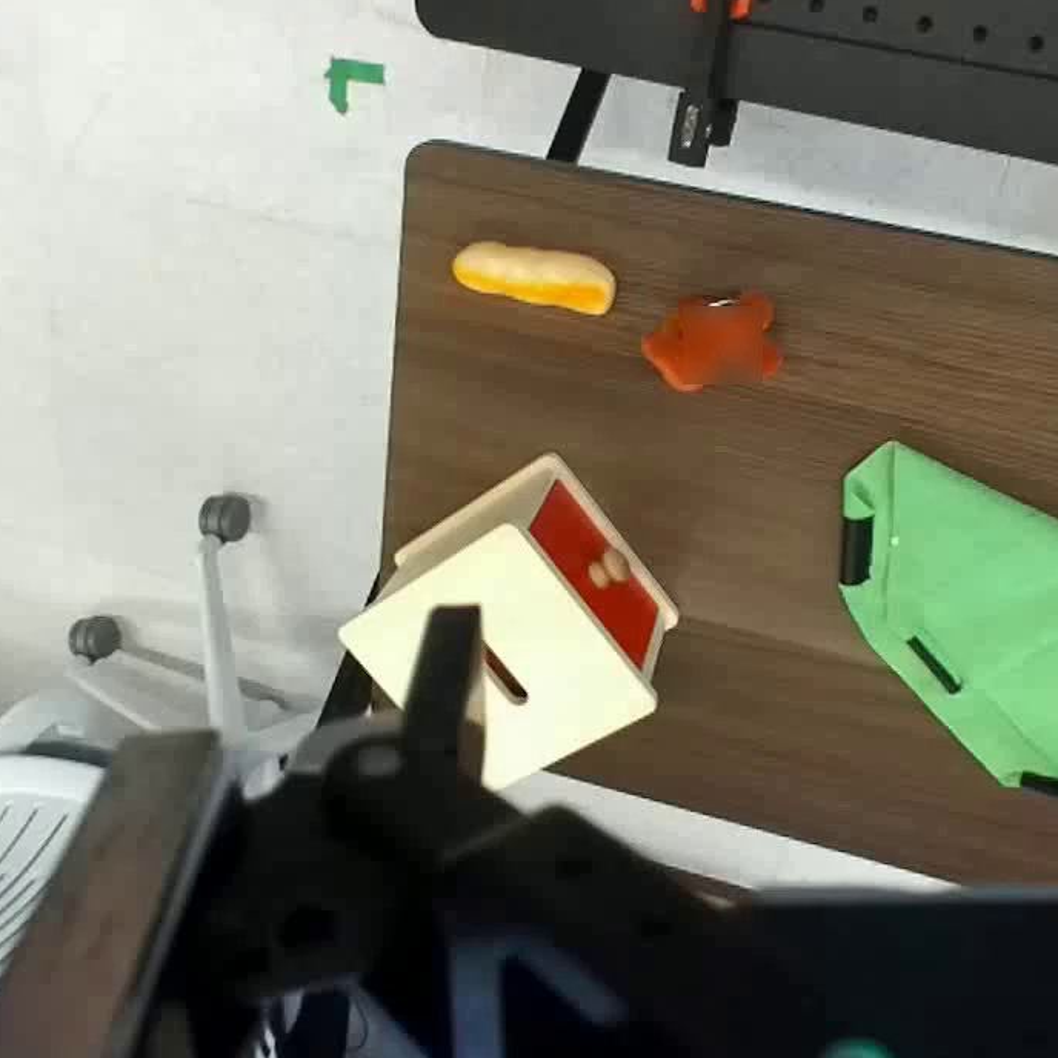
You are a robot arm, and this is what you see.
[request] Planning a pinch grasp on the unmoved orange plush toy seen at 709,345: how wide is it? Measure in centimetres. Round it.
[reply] 5
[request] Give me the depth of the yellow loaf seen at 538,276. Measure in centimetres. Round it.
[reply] 68
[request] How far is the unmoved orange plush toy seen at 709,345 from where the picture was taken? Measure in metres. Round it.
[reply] 0.63
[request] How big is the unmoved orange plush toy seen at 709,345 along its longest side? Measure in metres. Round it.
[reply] 0.07
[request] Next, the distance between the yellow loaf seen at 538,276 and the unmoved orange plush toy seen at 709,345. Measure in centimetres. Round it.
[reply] 12
